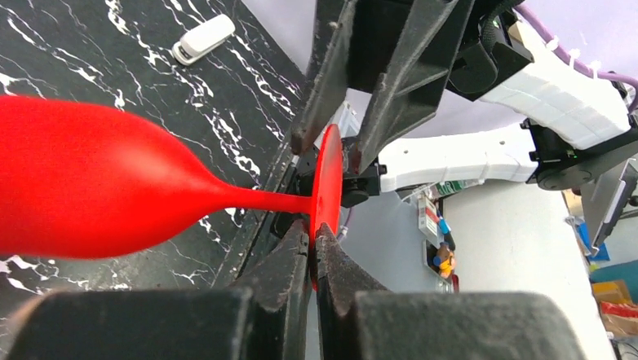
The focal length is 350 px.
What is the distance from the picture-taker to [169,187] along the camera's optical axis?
156mm

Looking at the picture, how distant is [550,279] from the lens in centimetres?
219.4

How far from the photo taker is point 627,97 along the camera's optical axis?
393 mm

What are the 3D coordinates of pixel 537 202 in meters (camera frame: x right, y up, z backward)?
(1.617, -0.167, -2.600)

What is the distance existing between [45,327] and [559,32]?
0.738 meters

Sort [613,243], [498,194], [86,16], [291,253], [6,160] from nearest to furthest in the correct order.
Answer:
[291,253] < [6,160] < [86,16] < [613,243] < [498,194]

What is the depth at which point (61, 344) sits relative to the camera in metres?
0.030

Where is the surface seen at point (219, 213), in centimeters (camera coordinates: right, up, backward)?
(-12.3, -4.2, -43.7)

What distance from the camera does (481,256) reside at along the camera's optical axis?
2583 millimetres

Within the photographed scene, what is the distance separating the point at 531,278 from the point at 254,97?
94.05 inches

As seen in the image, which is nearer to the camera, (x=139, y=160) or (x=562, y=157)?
(x=139, y=160)

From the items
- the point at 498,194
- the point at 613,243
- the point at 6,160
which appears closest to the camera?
the point at 6,160

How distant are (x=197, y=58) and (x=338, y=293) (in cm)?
47.3

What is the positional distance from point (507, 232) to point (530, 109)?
256.0 cm

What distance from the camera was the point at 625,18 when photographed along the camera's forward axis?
54.5cm

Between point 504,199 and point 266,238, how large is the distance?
2761 mm

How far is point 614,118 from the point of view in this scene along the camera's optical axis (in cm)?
36.0

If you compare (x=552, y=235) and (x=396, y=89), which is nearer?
(x=396, y=89)

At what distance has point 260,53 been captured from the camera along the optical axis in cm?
60.6

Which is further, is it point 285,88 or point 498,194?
point 498,194

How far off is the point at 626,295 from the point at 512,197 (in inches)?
38.57

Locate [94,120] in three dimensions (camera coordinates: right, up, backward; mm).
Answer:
(-100, 26, -155)

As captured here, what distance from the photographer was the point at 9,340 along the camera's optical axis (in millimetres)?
256
